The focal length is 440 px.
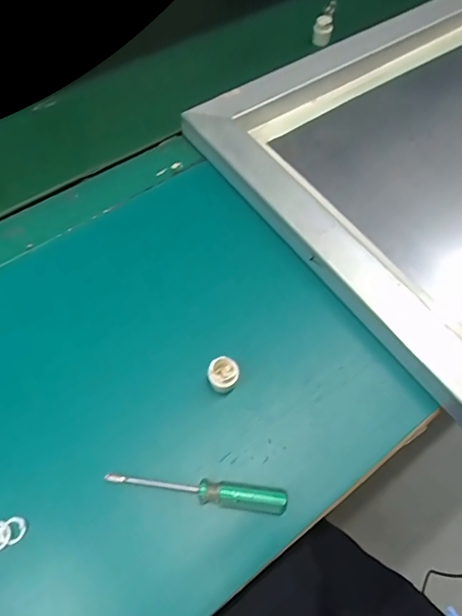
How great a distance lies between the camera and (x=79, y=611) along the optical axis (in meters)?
0.311

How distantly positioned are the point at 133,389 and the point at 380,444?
21.8cm

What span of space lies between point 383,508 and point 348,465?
673 millimetres

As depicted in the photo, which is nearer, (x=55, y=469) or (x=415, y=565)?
(x=55, y=469)

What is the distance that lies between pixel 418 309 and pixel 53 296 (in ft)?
1.004

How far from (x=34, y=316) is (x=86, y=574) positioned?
0.209 m

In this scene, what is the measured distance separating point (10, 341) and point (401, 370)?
12.70 inches

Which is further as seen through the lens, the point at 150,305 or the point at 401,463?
the point at 401,463

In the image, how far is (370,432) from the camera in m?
0.375

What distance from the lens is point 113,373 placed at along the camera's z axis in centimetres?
39.3

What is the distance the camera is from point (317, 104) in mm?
465

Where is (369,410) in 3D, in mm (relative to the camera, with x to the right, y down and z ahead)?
(118, 87, 371)

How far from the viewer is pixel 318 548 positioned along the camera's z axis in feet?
1.313

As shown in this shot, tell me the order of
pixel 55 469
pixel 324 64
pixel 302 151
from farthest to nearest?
pixel 324 64 > pixel 302 151 > pixel 55 469

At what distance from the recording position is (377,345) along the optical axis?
1.144 feet

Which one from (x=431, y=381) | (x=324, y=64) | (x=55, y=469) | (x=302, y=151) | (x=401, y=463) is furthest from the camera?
(x=401, y=463)

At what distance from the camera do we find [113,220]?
40.0 centimetres

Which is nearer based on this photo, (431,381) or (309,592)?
(431,381)

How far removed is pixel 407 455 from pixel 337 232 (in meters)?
0.680

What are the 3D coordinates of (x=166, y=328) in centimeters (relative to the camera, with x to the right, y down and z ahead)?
(-5.9, 1.9, 39.9)

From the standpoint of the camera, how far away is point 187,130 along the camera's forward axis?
0.440 metres

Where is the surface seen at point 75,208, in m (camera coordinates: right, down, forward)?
(-0.143, -0.092, 0.403)

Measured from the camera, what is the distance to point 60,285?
0.391 m
